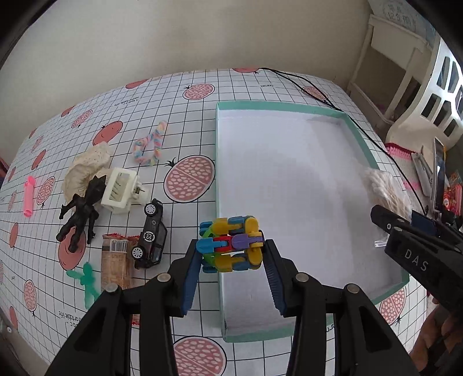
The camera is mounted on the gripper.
Scanning the picture left to right like English text, which would you reach first, the multicoloured block toy or the black toy car?
the black toy car
If tape were laid horizontally from the left edge of the picture, which would it reach using less tape, the multicoloured block toy or the black toy car?
the black toy car
